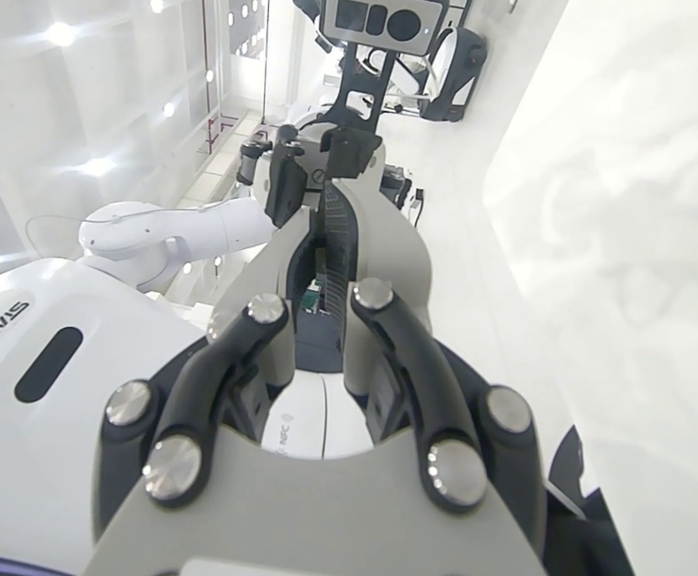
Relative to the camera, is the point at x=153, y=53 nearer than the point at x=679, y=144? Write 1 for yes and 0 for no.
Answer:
0
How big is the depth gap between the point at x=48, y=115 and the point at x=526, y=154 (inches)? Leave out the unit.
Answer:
124.5
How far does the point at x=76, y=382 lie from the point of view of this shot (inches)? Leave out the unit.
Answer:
13.4
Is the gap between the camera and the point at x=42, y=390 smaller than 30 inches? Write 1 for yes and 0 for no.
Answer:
1
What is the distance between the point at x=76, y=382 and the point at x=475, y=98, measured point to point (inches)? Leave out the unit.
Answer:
117.1
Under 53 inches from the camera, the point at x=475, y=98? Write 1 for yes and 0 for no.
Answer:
0
